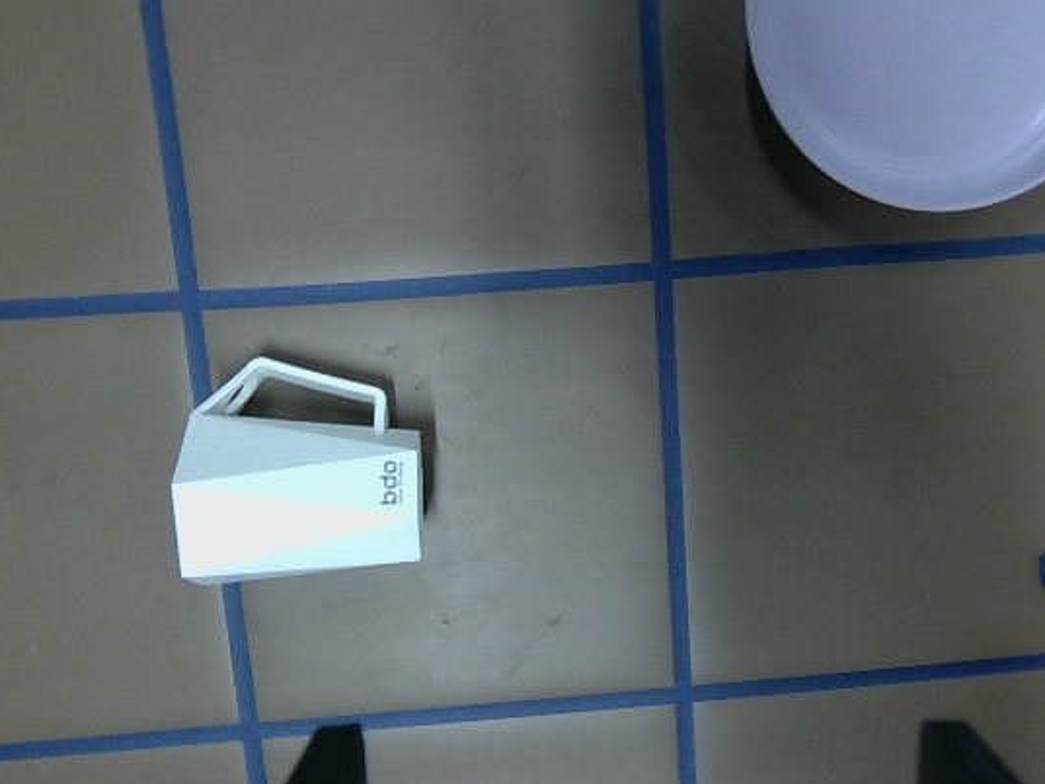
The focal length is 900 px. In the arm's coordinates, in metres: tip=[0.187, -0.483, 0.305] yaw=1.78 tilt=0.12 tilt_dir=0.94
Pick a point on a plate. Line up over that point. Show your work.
Plate: pixel (942, 73)
Going straight down, the gripper lands at: (554, 406)
Offset right in the picture ≈ 0.195 m
Offset up in the picture ≈ 0.165 m
Picture right, in the arm's axes = (cos(yaw), sin(yaw)) = (cos(1.78), sin(1.78)) = (-0.208, 0.978)
Picture up, in the arm's axes = (-sin(yaw), cos(yaw)) = (-0.978, -0.208)
Move = offset right × picture right + offset up × picture up = 0.195 × (-0.208, 0.978) + 0.165 × (-0.978, -0.208) = (-0.202, 0.156) m
Target = tip + move = (0.187, -0.483) + (-0.202, 0.156) = (-0.015, -0.327) m
Length of the move = √((-0.202)² + 0.156²) = 0.255 m
Lined up already (within 0.02 m)? 0.255 ≥ 0.02, so no
